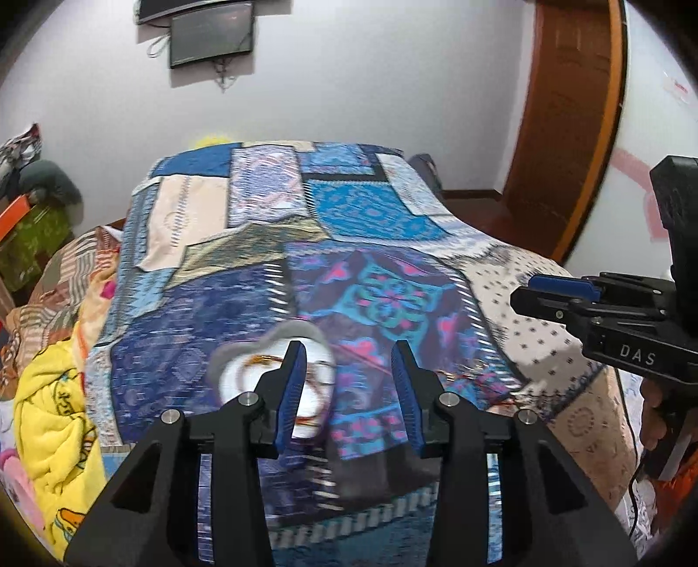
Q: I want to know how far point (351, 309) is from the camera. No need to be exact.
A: around 253 mm
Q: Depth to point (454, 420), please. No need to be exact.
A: around 64 mm
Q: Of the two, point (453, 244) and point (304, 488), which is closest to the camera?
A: point (304, 488)
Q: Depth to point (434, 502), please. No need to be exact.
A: around 136 mm
